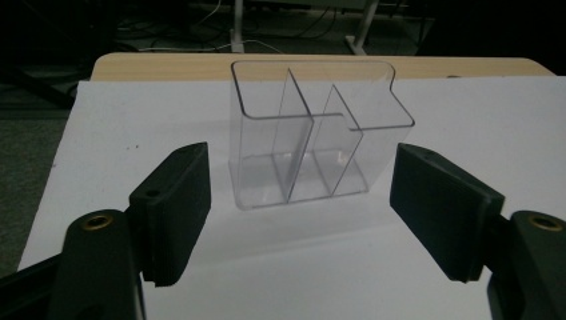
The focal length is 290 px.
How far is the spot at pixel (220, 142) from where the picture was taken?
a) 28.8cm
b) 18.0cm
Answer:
a
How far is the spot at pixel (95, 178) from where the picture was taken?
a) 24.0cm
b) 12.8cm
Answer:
a
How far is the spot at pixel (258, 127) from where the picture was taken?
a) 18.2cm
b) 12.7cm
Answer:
a
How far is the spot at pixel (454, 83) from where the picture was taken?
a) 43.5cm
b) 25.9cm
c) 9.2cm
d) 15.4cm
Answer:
a
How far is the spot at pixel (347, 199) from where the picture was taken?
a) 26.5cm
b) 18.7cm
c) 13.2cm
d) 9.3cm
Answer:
a
